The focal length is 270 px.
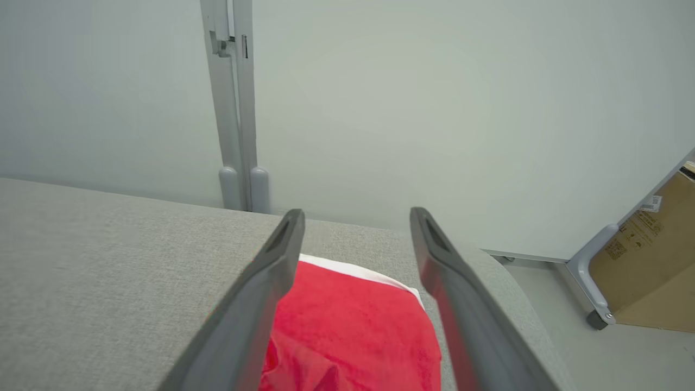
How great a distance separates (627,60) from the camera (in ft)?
1.23

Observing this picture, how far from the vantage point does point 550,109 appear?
0.44 meters

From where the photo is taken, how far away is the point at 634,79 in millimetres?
389

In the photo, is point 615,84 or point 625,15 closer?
point 625,15

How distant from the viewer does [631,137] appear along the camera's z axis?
448 millimetres

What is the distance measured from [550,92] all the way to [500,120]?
0.08 metres

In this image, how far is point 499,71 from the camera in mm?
421

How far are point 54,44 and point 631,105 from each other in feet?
3.07

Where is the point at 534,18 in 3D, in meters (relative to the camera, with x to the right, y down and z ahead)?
(0.266, -0.251, 0.369)

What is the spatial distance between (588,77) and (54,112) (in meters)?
0.93

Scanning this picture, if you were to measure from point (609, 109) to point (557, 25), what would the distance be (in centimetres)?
17.6

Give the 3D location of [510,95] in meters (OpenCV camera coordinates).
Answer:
(0.273, -0.165, 0.442)

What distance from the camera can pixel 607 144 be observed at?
472 millimetres

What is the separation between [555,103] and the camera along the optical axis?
43.6 cm

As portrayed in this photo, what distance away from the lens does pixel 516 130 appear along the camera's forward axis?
48.2cm

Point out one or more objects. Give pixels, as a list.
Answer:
- cardboard box [646,260]
- grey post [231,111]
